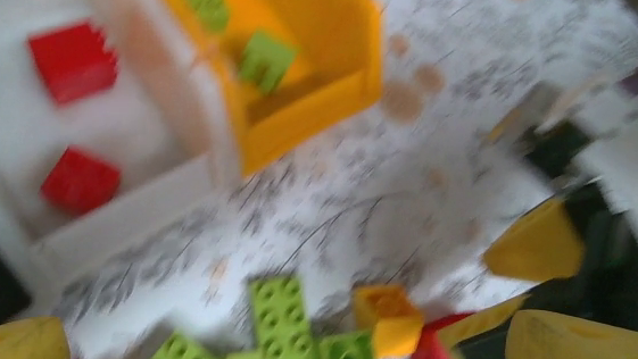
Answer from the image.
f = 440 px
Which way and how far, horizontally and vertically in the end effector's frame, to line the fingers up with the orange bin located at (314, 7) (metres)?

Move the gripper 0.02 metres to the right and 0.04 metres up.

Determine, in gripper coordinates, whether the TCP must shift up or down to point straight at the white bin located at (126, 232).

For pointing at the white bin located at (126, 232), the required vertical shift in the gripper's frame is down.

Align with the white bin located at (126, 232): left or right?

Left!

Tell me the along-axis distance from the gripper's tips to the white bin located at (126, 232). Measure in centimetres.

12 centimetres.

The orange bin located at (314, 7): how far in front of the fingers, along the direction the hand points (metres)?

It's 0.26 metres.

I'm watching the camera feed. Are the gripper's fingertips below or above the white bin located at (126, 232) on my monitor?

In the shot, the gripper's fingertips are below the white bin located at (126, 232).

